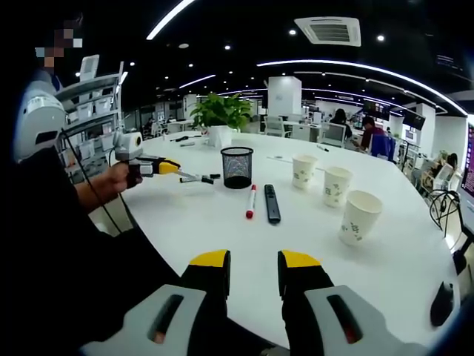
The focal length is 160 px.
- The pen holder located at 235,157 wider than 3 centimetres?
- yes
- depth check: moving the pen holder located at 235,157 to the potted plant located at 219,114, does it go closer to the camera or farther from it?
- farther
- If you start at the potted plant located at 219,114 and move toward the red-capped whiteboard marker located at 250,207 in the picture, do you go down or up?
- down
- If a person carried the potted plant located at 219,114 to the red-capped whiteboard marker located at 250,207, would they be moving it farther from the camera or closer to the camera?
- closer
